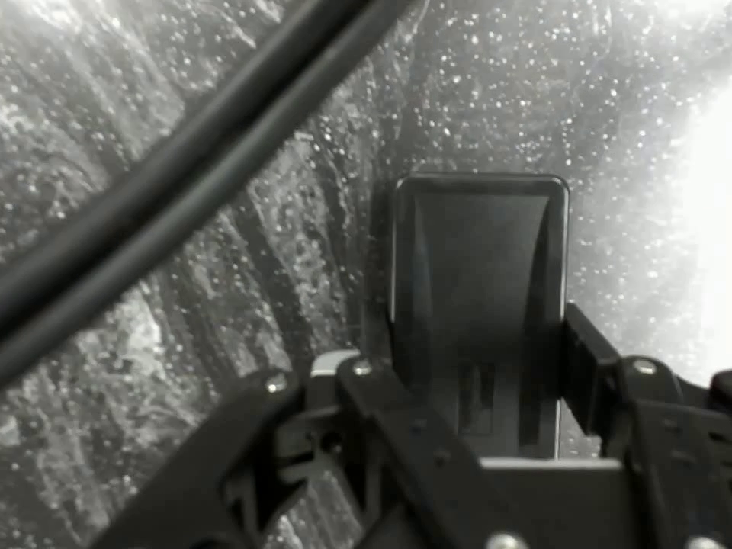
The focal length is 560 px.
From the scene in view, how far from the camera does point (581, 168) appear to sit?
179 millimetres

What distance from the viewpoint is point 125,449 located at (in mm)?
181

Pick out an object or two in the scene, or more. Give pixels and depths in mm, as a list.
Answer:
- speckled counter [497,100]: 176 mm

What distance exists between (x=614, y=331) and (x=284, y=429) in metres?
0.12

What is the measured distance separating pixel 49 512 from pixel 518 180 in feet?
0.59

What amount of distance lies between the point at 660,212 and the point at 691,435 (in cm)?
10.7

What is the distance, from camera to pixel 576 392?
0.472ft

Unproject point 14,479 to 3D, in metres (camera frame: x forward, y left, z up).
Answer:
(0.180, 0.114, -0.066)

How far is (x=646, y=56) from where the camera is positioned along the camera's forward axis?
0.18m

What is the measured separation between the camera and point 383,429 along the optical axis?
0.313 ft

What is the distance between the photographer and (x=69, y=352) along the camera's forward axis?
177 mm

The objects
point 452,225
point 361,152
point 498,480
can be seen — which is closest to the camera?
point 498,480

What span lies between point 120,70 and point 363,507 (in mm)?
144

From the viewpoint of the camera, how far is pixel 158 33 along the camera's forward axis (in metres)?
0.17

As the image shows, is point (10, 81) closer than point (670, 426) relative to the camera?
No

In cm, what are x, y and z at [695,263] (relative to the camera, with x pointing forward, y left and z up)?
(18.3, -10.8, 0.4)

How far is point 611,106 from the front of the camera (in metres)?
0.18

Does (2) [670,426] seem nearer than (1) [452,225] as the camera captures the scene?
Yes
